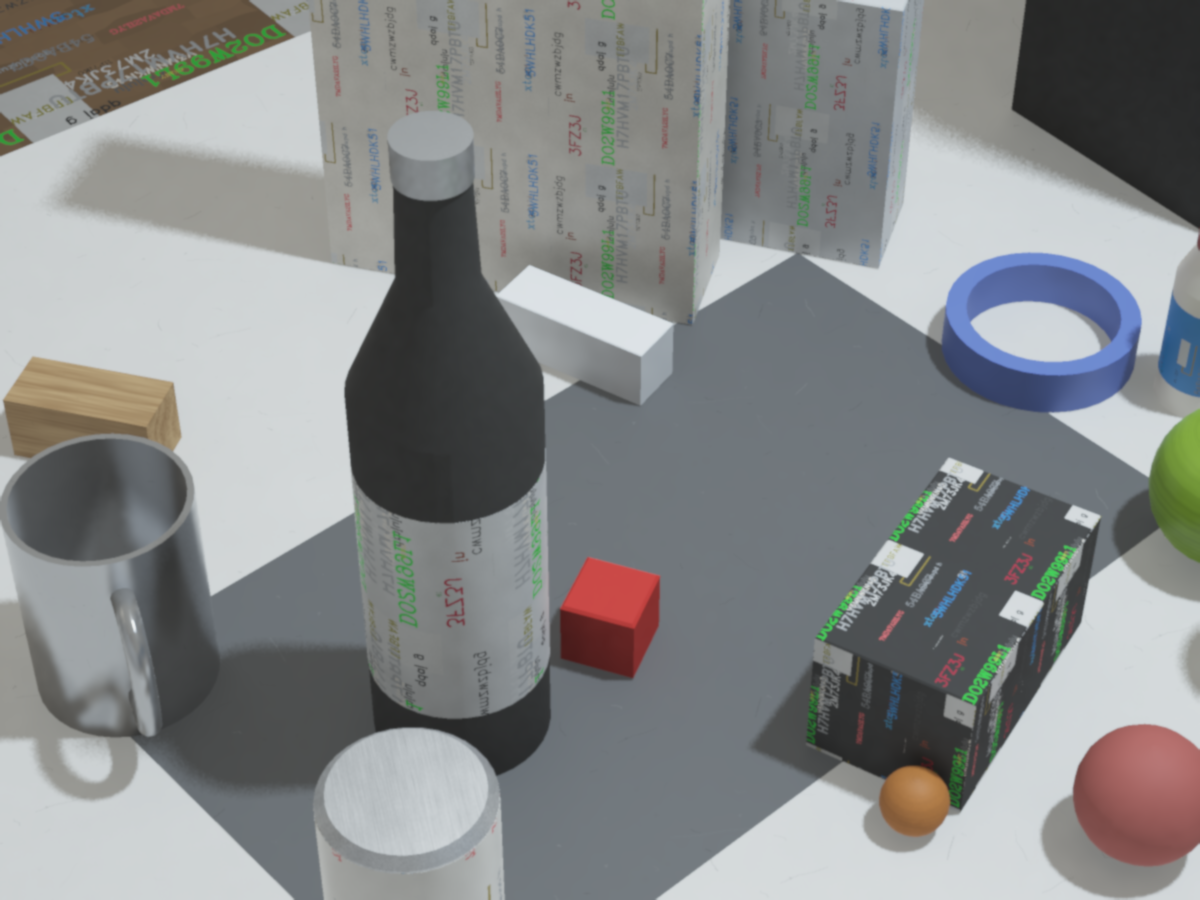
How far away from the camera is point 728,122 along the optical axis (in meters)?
1.272

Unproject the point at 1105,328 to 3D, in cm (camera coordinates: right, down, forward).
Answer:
(25.5, -6.1, 126.4)

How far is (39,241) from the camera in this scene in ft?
4.337

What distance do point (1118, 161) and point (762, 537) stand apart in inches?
13.72

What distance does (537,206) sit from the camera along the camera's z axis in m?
1.245

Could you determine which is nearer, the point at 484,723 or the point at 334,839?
the point at 334,839

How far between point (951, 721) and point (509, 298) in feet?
1.141

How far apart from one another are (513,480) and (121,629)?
0.175m

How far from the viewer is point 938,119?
1.404 m

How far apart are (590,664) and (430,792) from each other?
0.217 metres

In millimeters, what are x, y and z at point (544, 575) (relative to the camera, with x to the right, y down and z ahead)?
(-22, 50, 1005)

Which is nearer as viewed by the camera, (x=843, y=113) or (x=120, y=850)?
(x=120, y=850)

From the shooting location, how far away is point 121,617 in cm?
99.7

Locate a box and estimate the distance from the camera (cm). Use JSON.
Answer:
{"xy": [951, 629], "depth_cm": 102.0}

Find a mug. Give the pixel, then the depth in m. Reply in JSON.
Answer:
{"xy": [117, 603], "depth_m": 1.001}

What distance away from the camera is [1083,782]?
0.998 meters

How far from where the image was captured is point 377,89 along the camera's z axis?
1224mm

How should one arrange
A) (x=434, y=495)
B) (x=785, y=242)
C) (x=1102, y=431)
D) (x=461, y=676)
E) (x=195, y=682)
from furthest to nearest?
(x=785, y=242), (x=1102, y=431), (x=195, y=682), (x=461, y=676), (x=434, y=495)

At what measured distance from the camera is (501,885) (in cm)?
91.5
